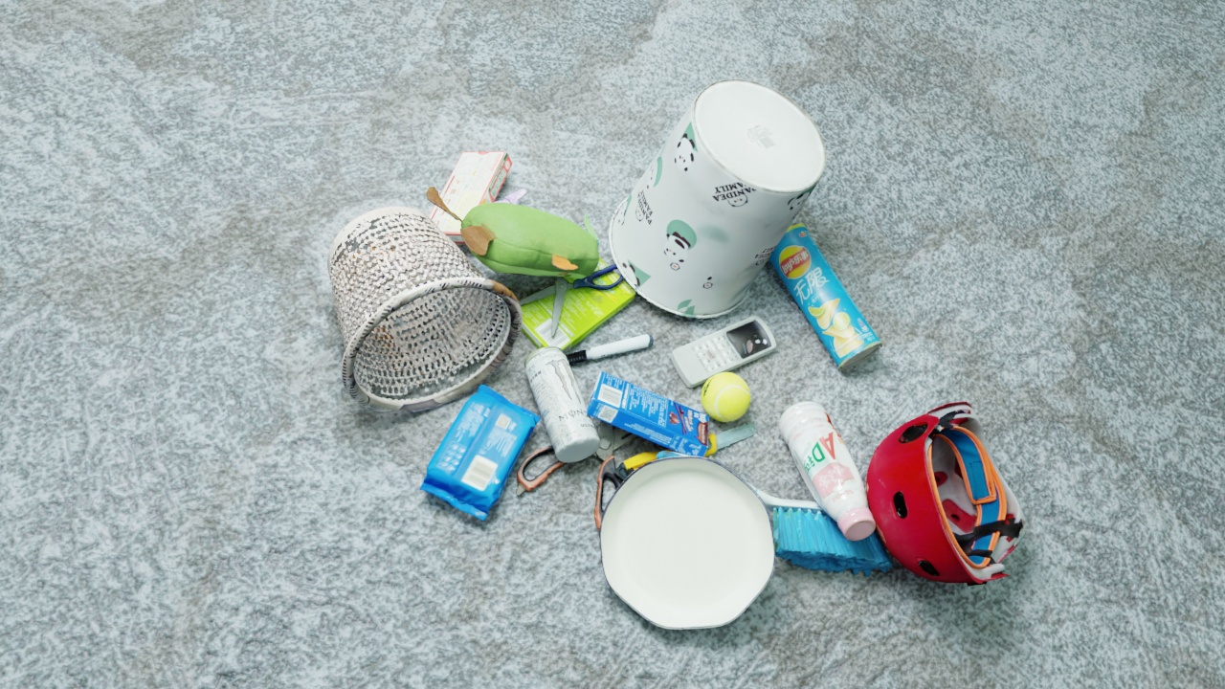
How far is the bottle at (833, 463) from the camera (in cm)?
110.0
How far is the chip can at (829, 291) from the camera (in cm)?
125.4
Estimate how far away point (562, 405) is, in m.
1.089
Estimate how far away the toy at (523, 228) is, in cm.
112.5
